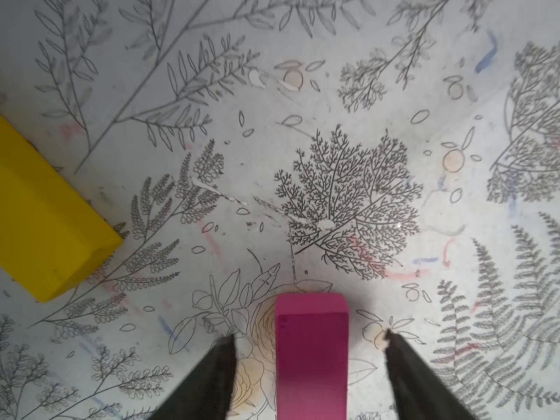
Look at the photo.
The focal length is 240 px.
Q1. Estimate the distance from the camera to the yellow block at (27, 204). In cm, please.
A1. 8.6 cm

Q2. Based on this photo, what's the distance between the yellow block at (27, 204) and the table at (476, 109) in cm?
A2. 16.2 cm

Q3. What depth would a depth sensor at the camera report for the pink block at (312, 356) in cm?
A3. 8.5 cm

